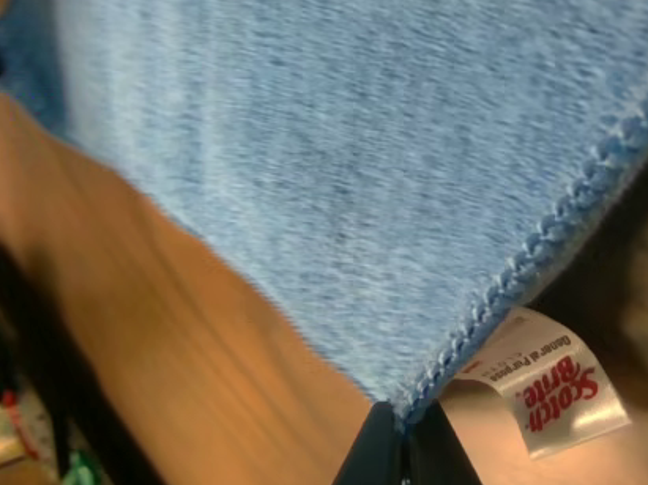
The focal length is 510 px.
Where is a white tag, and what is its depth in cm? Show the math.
Position in the image: (535, 362)
Opposite edges: (494, 333), (592, 437)
Size in pixels = √((592 − 494)² + (437 − 333)²) = 143 px
True size ≈ 2.6 cm
Depth = focal length × true size / size in pixels = 510 × 2.6 / 143 = 9.3 cm
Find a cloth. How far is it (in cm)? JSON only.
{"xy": [391, 126], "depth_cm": 11.1}
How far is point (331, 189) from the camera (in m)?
0.127
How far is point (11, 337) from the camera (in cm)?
34.0
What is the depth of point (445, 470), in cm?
6.6
